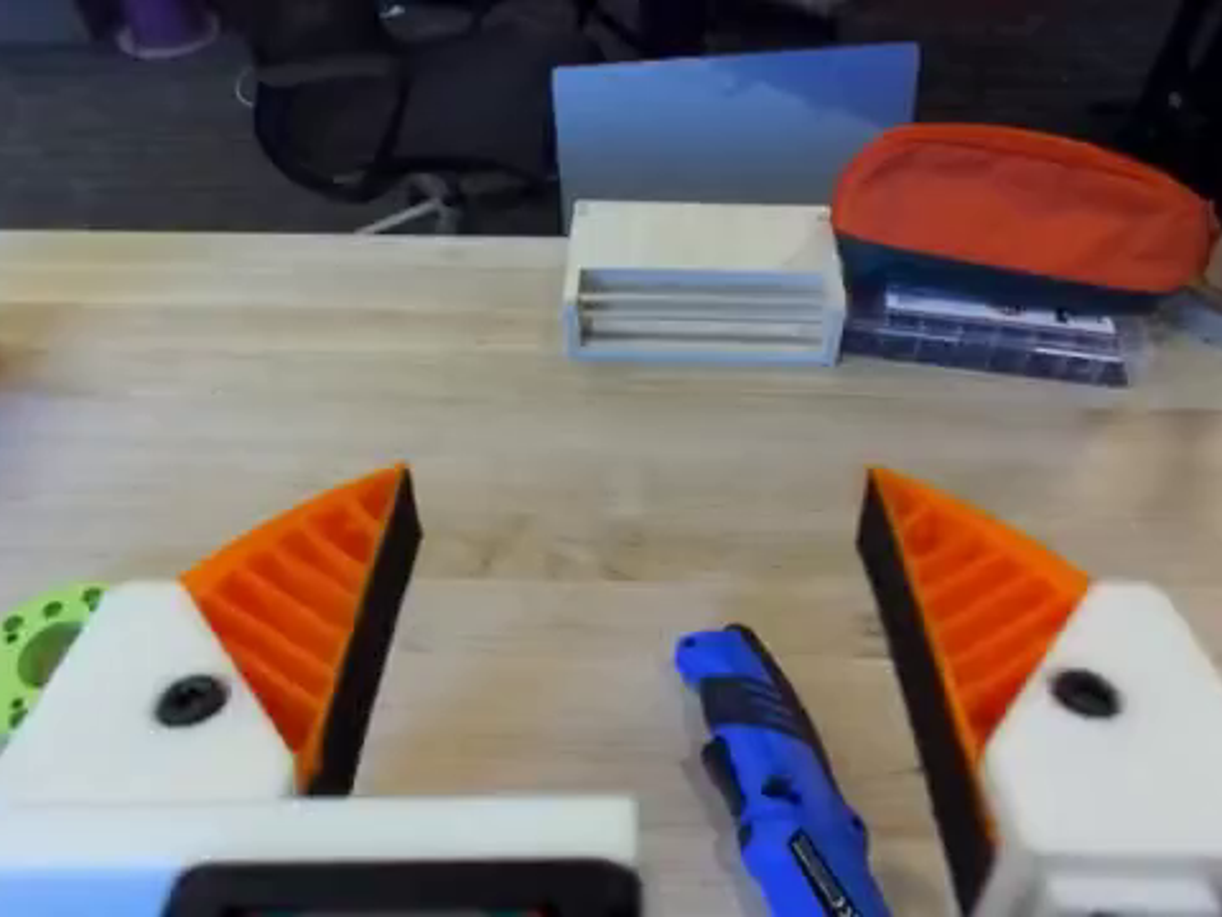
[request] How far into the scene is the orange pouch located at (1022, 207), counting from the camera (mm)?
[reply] 588 mm
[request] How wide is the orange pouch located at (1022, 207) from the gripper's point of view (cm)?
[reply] 10.8 cm
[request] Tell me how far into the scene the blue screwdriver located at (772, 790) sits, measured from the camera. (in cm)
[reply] 41.3 cm
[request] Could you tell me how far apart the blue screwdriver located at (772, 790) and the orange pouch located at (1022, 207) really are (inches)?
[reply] 15.6 in
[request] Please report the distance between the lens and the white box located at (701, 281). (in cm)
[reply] 61.9 cm
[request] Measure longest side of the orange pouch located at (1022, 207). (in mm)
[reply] 234 mm
